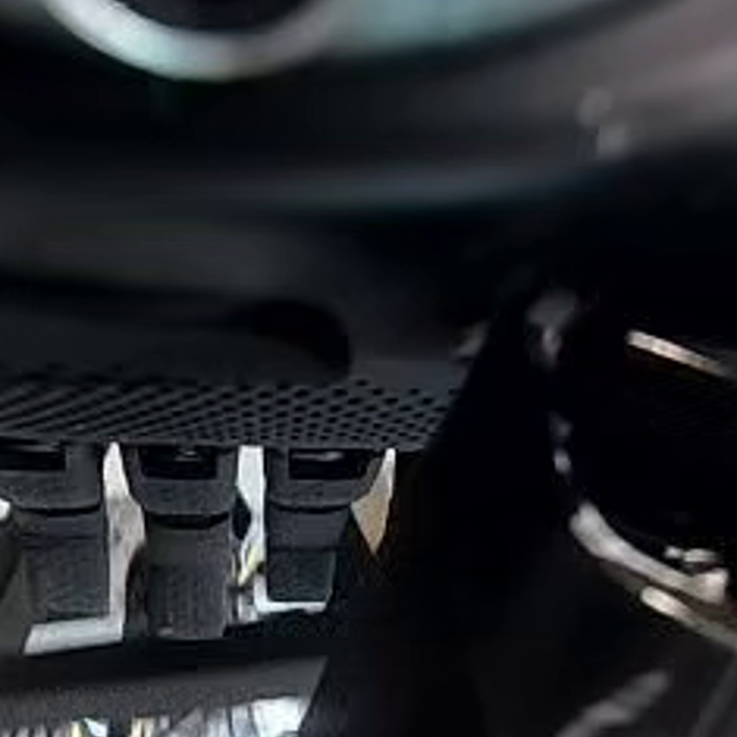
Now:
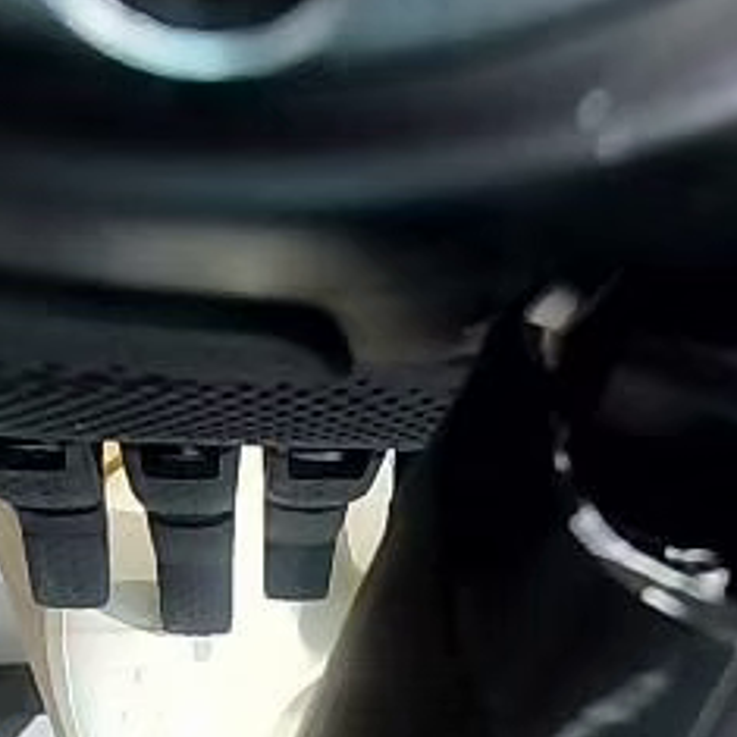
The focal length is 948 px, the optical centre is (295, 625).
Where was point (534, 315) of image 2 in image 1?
on the gripper
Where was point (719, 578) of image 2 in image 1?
on the gripper
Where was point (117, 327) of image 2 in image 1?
on the gripper
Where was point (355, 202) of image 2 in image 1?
on the gripper
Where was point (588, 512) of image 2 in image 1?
on the gripper
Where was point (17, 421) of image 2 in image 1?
on the gripper
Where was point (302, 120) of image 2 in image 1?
on the gripper
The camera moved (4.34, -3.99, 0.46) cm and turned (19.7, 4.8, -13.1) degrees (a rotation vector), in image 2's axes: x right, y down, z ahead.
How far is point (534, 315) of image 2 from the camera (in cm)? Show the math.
In image 1: it moves with the camera, so can't triangulate
Depth ~ 5.4 cm
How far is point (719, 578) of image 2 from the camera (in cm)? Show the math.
In image 1: it moves with the camera, so can't triangulate
Depth ~ 4.4 cm
